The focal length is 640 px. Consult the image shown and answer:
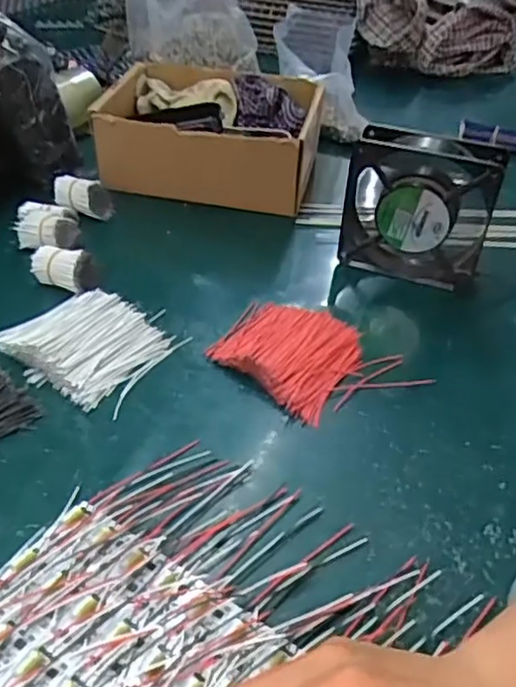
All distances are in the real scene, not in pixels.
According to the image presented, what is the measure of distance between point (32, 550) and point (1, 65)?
0.420m

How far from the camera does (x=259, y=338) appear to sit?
0.481 meters

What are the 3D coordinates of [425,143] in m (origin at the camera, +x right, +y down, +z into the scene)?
(0.134, -0.160, 0.516)

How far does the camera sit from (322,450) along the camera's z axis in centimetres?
41.7

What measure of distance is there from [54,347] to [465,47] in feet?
2.985

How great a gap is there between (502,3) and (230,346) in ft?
3.978

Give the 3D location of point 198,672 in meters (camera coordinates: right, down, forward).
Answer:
(-0.028, 0.154, 0.300)

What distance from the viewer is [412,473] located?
0.404 meters

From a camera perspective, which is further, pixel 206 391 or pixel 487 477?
pixel 206 391

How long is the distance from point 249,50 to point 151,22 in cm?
13.2

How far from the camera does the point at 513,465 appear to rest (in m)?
0.416

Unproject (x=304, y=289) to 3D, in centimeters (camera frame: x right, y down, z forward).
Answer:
(3.9, -4.7, 55.0)

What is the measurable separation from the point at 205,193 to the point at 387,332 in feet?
0.752

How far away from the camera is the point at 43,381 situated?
442 mm

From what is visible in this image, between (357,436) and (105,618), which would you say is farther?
(357,436)

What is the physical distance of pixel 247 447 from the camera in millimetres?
410

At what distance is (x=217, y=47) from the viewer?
0.706m

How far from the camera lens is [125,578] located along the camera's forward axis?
0.331 meters

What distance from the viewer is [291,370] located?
460 mm

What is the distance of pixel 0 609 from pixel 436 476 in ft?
0.855

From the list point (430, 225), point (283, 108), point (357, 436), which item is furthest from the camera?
point (283, 108)

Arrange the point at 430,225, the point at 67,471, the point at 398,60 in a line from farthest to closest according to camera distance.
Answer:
the point at 398,60 → the point at 430,225 → the point at 67,471
